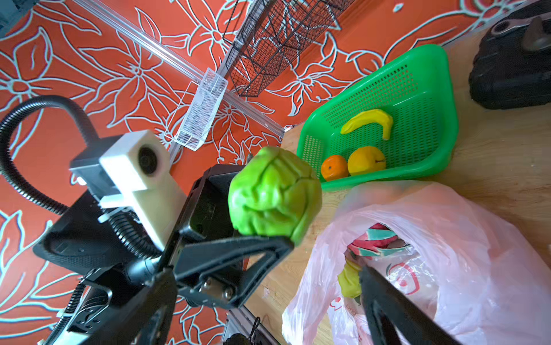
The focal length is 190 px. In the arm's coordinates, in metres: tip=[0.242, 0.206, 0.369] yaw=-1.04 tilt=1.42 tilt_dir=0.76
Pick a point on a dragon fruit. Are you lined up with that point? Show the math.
Dragon fruit: at (376, 242)
Going straight down, the gripper lands at: (473, 334)
Offset right in the picture ≈ -0.071 m
Offset up in the picture ≈ 0.133 m
Picture right, in the arm's axes = (cos(yaw), sin(yaw)) = (cos(-1.04), sin(-1.04)) = (0.506, -0.862)
Picture up, in the arm's axes = (-sin(yaw), cos(yaw)) = (0.862, 0.506)
Move = offset right × picture right + offset up × picture up = -0.071 × (0.506, -0.862) + 0.133 × (0.862, 0.506) = (0.079, 0.129) m
Target = tip + move = (0.242, 0.206) + (0.079, 0.129) = (0.321, 0.335) m
Length of the move = √(0.079² + 0.129²) = 0.151 m
Lined up (within 0.02 m)? 0.151 ≥ 0.02, so no
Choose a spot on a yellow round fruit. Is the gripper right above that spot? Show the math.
Yellow round fruit: at (365, 161)
Going straight down, the gripper lands at: (473, 334)
Offset right in the picture ≈ -0.017 m
Offset up in the picture ≈ 0.277 m
Picture right, in the arm's axes = (cos(yaw), sin(yaw)) = (cos(-1.04), sin(-1.04)) = (0.506, -0.862)
Picture up, in the arm's axes = (-sin(yaw), cos(yaw)) = (0.862, 0.506)
Move = offset right × picture right + offset up × picture up = -0.017 × (0.506, -0.862) + 0.277 × (0.862, 0.506) = (0.230, 0.155) m
Target = tip + move = (0.242, 0.206) + (0.230, 0.155) = (0.472, 0.361) m
Length of the move = √(0.230² + 0.155²) = 0.277 m
Lined up (within 0.02 m)? 0.277 ≥ 0.02, so no
